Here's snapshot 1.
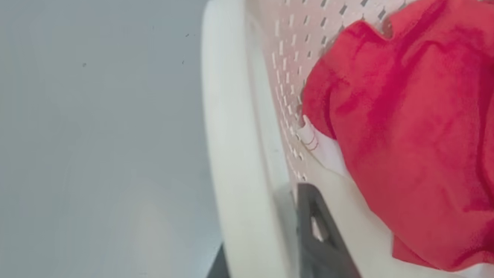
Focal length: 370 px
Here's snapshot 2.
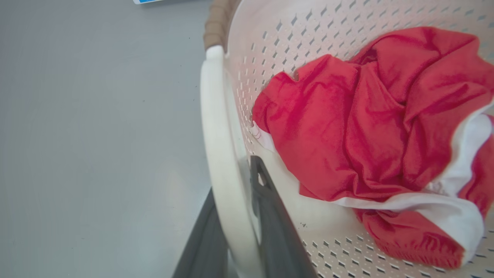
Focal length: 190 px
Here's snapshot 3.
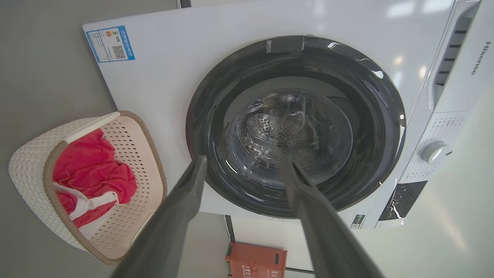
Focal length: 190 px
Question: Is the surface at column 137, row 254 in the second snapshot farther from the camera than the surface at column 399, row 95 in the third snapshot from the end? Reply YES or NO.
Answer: YES

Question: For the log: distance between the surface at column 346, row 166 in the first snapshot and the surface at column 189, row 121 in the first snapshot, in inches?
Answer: 9 in

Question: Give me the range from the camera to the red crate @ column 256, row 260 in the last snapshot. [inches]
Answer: 53 in

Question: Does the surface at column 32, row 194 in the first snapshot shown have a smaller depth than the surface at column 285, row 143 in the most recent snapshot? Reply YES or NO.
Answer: YES

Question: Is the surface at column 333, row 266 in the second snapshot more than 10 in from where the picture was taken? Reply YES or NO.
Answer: NO

